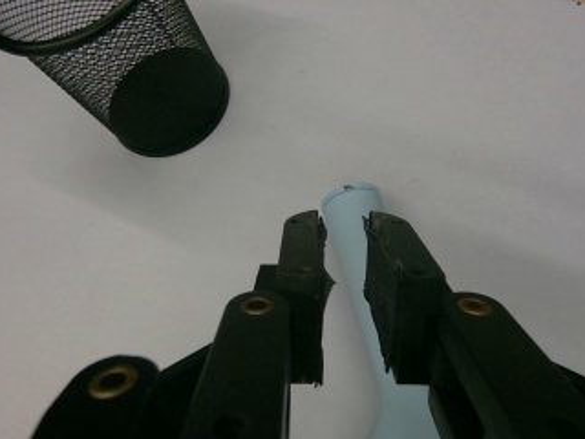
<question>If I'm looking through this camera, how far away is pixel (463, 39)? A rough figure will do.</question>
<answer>about 9 inches</answer>
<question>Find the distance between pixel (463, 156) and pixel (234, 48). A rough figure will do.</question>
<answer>about 7 inches</answer>
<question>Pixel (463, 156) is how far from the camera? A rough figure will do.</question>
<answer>about 8 inches</answer>
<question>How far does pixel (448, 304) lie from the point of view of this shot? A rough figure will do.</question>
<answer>about 3 inches</answer>
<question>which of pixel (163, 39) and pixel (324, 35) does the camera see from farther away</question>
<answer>pixel (324, 35)</answer>
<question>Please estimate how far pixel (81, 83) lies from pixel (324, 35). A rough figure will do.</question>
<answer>about 6 inches</answer>
